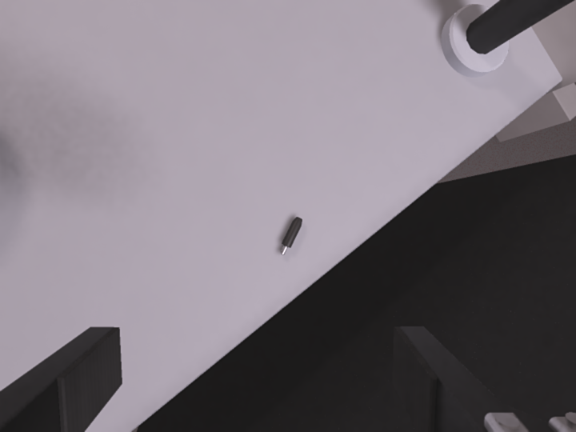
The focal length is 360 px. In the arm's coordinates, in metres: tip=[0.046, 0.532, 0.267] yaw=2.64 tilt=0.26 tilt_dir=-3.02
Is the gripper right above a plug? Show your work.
Plug: at (291, 234)
Spot straight below the gripper: (222, 272)
Error right in the picture ~ 0.075 m
Error up in the picture ~ 0.042 m
Picture right, in the arm's axes = (cos(yaw), sin(yaw)) = (cos(2.64), sin(2.64)) = (-0.877, 0.481)
Picture up, in the arm's axes = (-sin(yaw), cos(yaw)) = (-0.481, -0.877)
Move = error right * picture right + error up * picture up = 0.075 * (-0.877, 0.481) + 0.042 * (-0.481, -0.877) = (-0.086, -0.001) m
Goal = tip + move = (0.046, 0.532) + (-0.086, -0.001) = (-0.040, 0.531) m
Length of the move = sqrt((-0.086)**2 + (-0.001)**2) = 0.086 m
Lined up (within 0.02 m)? 0.086 >= 0.02, so no
